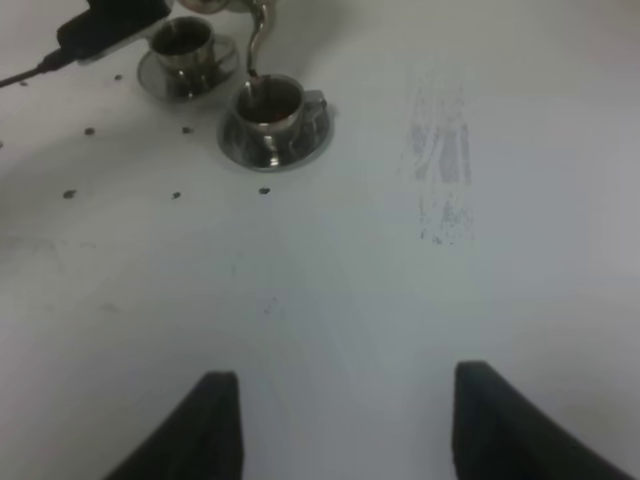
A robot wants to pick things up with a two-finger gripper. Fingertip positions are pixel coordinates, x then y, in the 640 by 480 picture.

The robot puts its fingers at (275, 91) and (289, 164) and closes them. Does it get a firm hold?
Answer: Yes

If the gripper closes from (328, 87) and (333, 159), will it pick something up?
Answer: No

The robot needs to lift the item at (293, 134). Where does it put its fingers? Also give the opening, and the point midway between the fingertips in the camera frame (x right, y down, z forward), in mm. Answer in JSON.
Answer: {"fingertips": [[226, 147], [328, 132]], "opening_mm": 83, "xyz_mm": [-32, -83, 482]}

